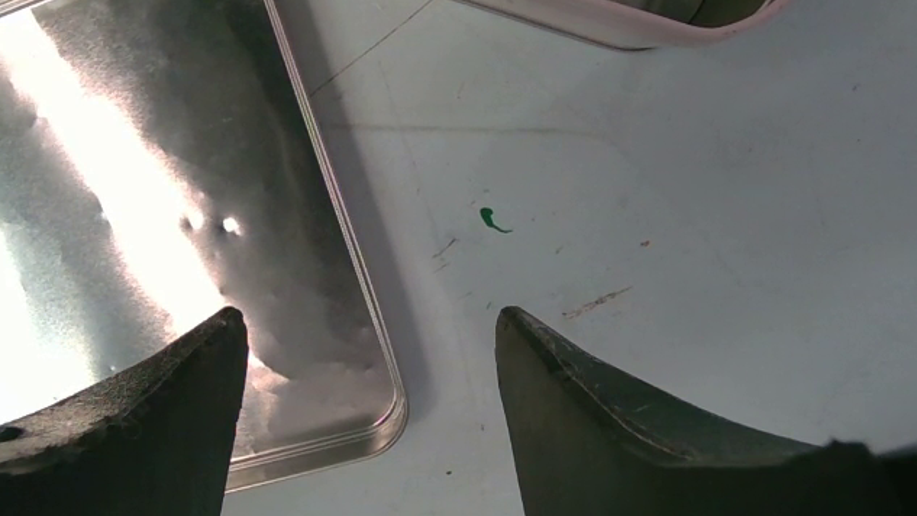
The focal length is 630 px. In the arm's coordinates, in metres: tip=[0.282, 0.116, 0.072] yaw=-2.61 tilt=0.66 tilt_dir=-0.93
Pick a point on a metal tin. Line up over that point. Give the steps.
Metal tin: at (47, 163)
Spot straight below the gripper: (385, 252)
Offset right in the picture ≈ -0.117 m
Offset up in the picture ≈ 0.030 m
Picture right, in the arm's axes = (cos(yaw), sin(yaw)) = (cos(-2.61), sin(-2.61)) = (-0.862, -0.507)
Picture up, in the arm's axes = (-sin(yaw), cos(yaw)) = (0.507, -0.862)
Move = offset right × picture right + offset up × picture up = -0.117 × (-0.862, -0.507) + 0.030 × (0.507, -0.862) = (0.116, 0.033) m
Goal = tip + move = (0.282, 0.116) + (0.116, 0.033) = (0.398, 0.149) m
Length of the move = √(0.116² + 0.033²) = 0.121 m
Lined up before the move (within 0.02 m)? 0.121 ≥ 0.02, so no
